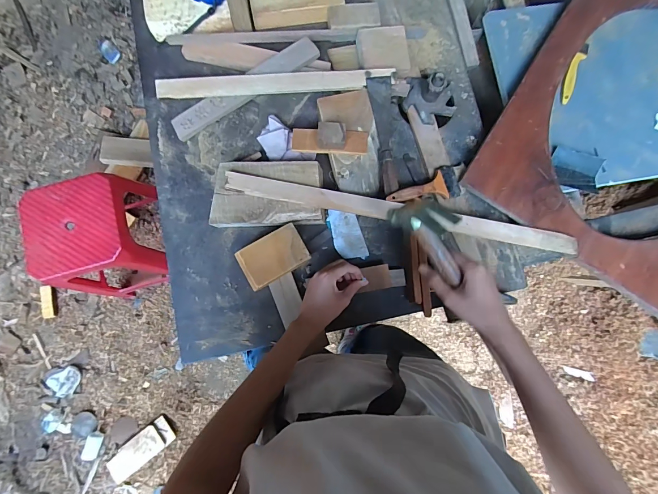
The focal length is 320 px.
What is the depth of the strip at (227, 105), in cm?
60.8
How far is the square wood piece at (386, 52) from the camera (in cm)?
62.2
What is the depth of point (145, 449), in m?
1.206
